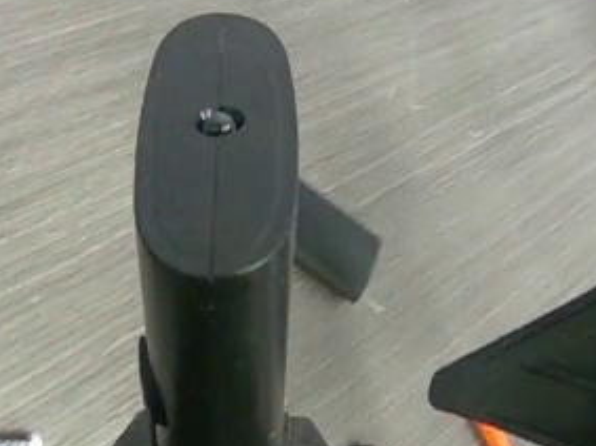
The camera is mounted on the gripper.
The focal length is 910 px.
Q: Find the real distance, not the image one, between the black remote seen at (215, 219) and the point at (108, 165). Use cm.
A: 29.5 cm
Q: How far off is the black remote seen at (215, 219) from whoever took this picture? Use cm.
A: 7.6 cm
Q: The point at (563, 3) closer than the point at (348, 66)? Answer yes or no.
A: no
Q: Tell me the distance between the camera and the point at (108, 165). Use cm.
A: 36.2 cm
